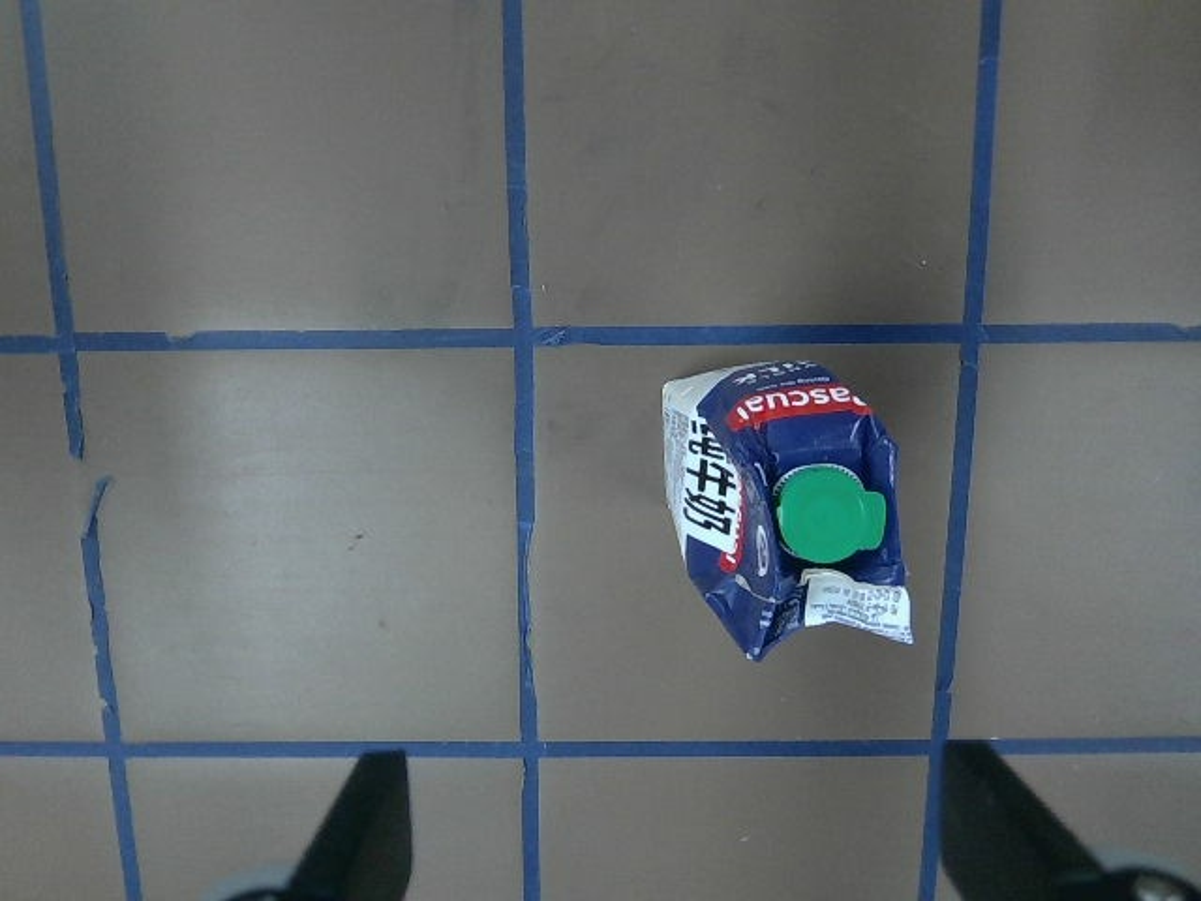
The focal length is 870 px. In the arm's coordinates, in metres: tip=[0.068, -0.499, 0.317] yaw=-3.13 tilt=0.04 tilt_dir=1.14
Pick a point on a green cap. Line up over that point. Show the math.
Green cap: pixel (832, 520)
Spot straight below the gripper: (639, 479)
Error right in the picture ~ 0.060 m
Error up in the picture ~ 0.017 m (measured parallel to the ground, though from here the point appears below the landing spot)
Picture right, in the arm's axes = (cos(yaw), sin(yaw)) = (cos(-3.13), sin(-3.13)) = (-1.000, -0.012)
Picture up, in the arm's axes = (-sin(yaw), cos(yaw)) = (0.012, -1.000)
Move = error right * picture right + error up * picture up = 0.060 * (-1.000, -0.012) + 0.017 * (0.012, -1.000) = (-0.060, -0.018) m
Target = tip + move = (0.068, -0.499) + (-0.060, -0.018) = (0.008, -0.517) m
Distance to move = sqrt((-0.060)**2 + (-0.018)**2) = 0.063 m
Lined up before the move (within 0.02 m)? 0.063 >= 0.02, so no
